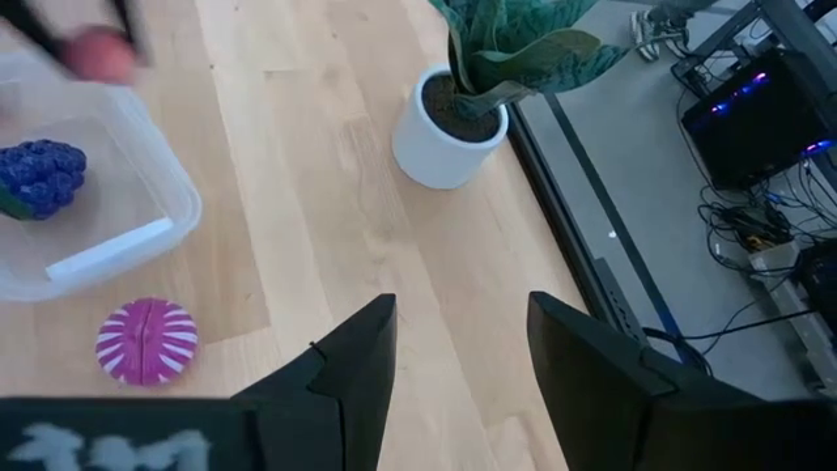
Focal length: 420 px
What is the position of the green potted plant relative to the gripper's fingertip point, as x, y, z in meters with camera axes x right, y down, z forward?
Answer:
(0.049, -0.129, 0.145)
